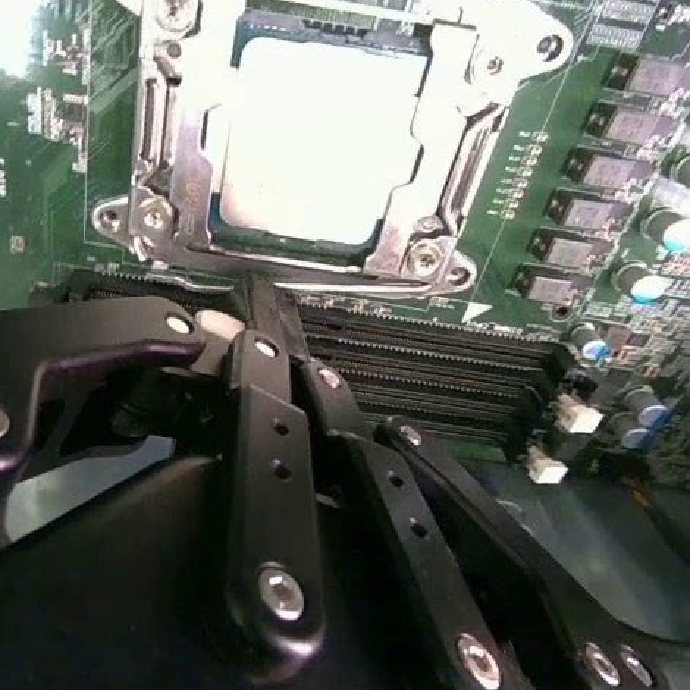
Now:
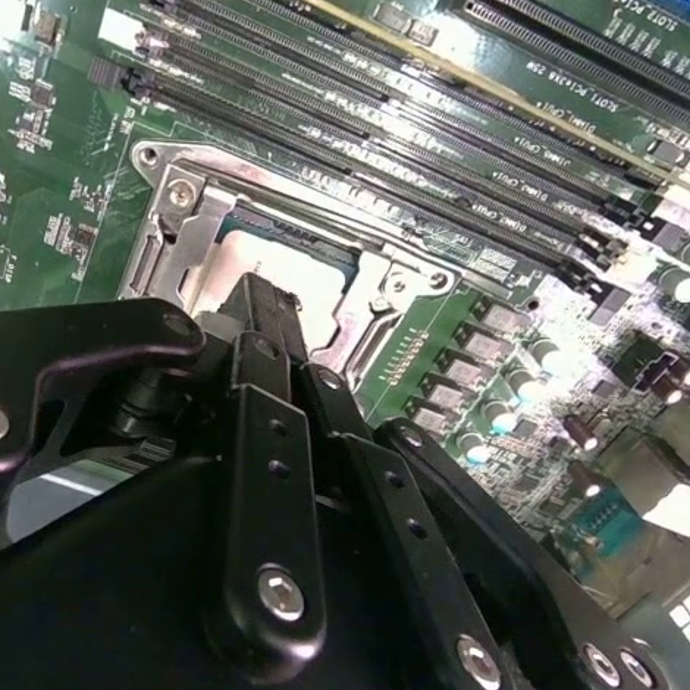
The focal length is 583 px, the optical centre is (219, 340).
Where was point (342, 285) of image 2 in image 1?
[414, 86]
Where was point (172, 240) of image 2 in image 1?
[177, 81]
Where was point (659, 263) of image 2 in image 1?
out of view
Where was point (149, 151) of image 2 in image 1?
out of view
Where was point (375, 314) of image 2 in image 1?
[467, 120]
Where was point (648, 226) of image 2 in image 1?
out of view
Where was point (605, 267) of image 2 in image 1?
out of view
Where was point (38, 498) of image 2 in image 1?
hidden
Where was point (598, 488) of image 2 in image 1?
out of view
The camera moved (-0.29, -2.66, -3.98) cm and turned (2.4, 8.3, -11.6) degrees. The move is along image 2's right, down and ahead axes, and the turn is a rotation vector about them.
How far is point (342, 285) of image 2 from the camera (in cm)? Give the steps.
Match in image 1: (414, 86)
Lens distortion: small
Corrected for the turn = (414, 86) rotated by (-2.4, -8.3, 11.6) degrees = (363, 158)
Shift in y = 158 - 285 = -127 px
Pixels from centre = 158 - 340 = -182 px
Depth = (focal length × move down - pixels from centre × move ahead) / shift = (583 × (-2.66) - (-182) × (-3.98)) / (-127) = (-1550.78 - 724.36) / (-127) = -2275.14 / (-127) = 17.9 cm
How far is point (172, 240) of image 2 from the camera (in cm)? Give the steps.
Match in image 1: (177, 81)
Lens distortion: small
Corrected for the turn = (177, 81) rotated by (-2.4, -8.3, 11.6) degrees = (144, 94)
Shift in y = 94 - 240 = -146 px
Pixels from centre = 94 - 340 = -246 px
Depth = (focal length × move down - pixels from centre × move ahead) / shift = (583 × (-2.66) - (-246) × (-3.98)) / (-146) = (-1550.78 - 979.08) / (-146) = -2529.86 / (-146) = 17.3 cm
